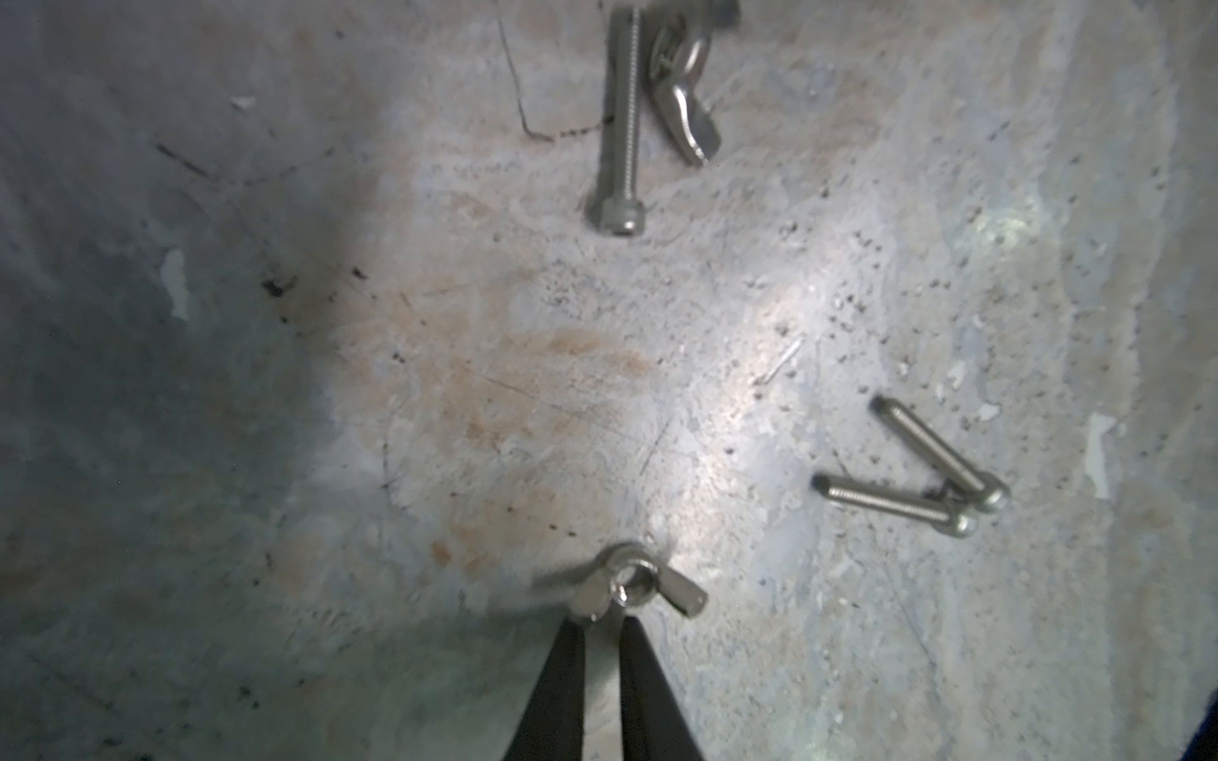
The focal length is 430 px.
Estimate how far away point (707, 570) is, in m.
0.103
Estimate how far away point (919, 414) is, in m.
0.102
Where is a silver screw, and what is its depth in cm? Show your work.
Pixel: (987, 493)
Edges: (876, 397), (1004, 507)
Size in the image = √((1004 - 876)² + (507 - 397)²) = 169 px
Actual size ≈ 4.0 cm
Distance = focal length · actual size / size in the image = 430 · 4.0 / 169 = 10.2 cm
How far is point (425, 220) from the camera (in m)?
0.081
